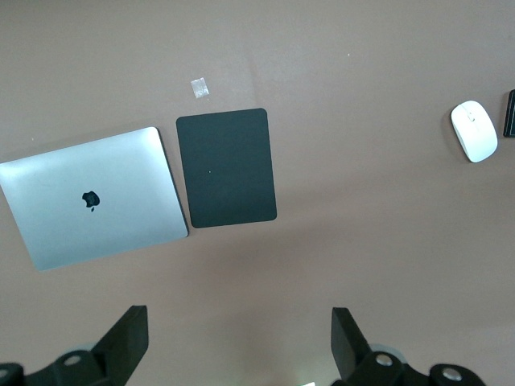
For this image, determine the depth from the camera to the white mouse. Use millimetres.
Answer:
Roughly 546 mm.
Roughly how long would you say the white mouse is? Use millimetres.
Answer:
Estimated 106 mm.
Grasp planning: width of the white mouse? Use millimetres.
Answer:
Approximately 60 mm.
